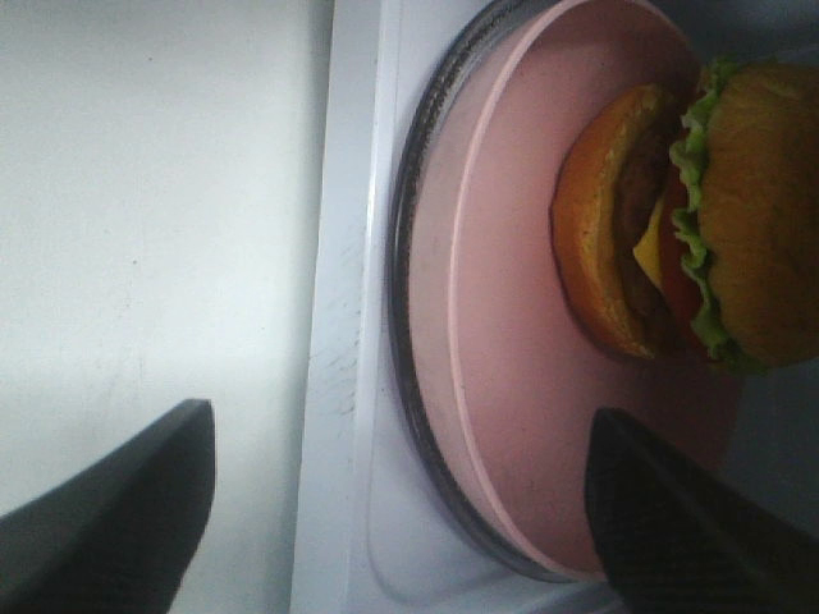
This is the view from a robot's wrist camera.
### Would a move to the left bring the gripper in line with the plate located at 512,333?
Nope

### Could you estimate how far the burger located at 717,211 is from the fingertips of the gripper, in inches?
5.1 inches

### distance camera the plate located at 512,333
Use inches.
9.2 inches

